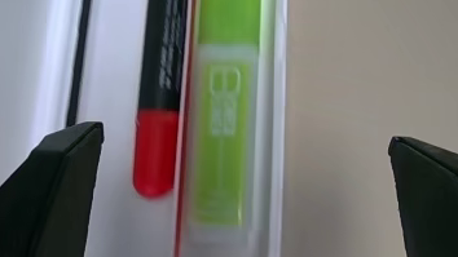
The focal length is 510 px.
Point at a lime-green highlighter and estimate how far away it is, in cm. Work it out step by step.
Position in the image: (225, 78)
Endpoints: (193, 100), (255, 103)
Span in pixels = sqrt((255 - 193)^2 + (103 - 100)^2) = 62 px
Physical span ≈ 2.4 cm
Distance from the camera = focal length * physical span / span in pixels = 510 * 2.4 / 62 = 19.7 cm
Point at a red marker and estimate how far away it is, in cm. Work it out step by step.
Position in the image: (162, 71)
Endpoints: (143, 51), (182, 54)
Span in pixels = sqrt((182 - 143)^2 + (54 - 51)^2) = 39 px
Physical span ≈ 1.6 cm
Distance from the camera = focal length * physical span / span in pixels = 510 * 1.6 / 39 = 20.9 cm
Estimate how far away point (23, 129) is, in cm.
19.3
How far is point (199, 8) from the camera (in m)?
0.208
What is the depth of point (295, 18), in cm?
21.7
